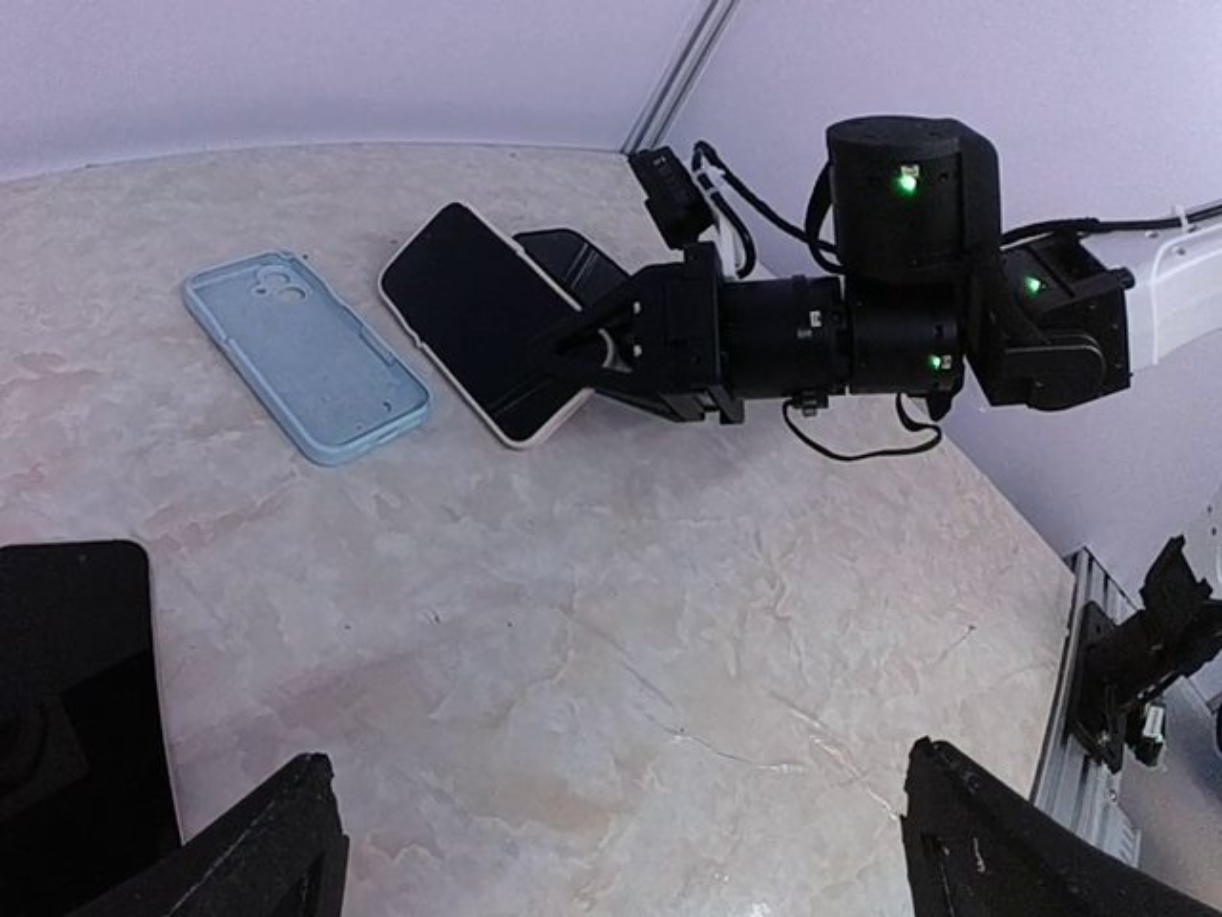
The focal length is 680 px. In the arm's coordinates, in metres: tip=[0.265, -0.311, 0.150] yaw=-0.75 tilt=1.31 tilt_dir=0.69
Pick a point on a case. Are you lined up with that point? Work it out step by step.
Case: at (312, 362)
Spot straight below the gripper: (435, 911)
Error right in the picture ≈ -0.106 m
Error up in the picture ≈ 0.236 m
Picture right, in the arm's axes = (cos(yaw), sin(yaw)) = (cos(-0.75), sin(-0.75)) = (0.732, -0.682)
Picture up, in the arm's axes = (-sin(yaw), cos(yaw)) = (0.682, 0.732)
Move = error right × picture right + error up × picture up = -0.106 × (0.732, -0.682) + 0.236 × (0.682, 0.732) = (0.083, 0.245) m
New position = tip + move = (0.265, -0.311) + (0.083, 0.245) = (0.348, -0.066) m
Distance to move = √(0.083² + 0.245²) = 0.259 m
Lined up (within 0.02 m)? 0.259 ≥ 0.02, so no
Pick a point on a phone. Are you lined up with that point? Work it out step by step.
Phone: at (464, 287)
Spot straight below the gripper: (435, 911)
Error right in the picture ≈ -0.043 m (as if seen from straight overhead; perspective puts the point's pixel right of the landing spot)
Error up in the picture ≈ 0.298 m
Picture right, in the arm's axes = (cos(yaw), sin(yaw)) = (cos(-0.75), sin(-0.75)) = (0.732, -0.682)
Picture up, in the arm's axes = (-sin(yaw), cos(yaw)) = (0.682, 0.732)
Move = error right × picture right + error up × picture up = -0.043 × (0.732, -0.682) + 0.298 × (0.682, 0.732) = (0.172, 0.247) m
New position = tip + move = (0.265, -0.311) + (0.172, 0.247) = (0.437, -0.064) m
Distance to move = √(0.172² + 0.247²) = 0.301 m
Lined up (within 0.02 m)? 0.301 ≥ 0.02, so no
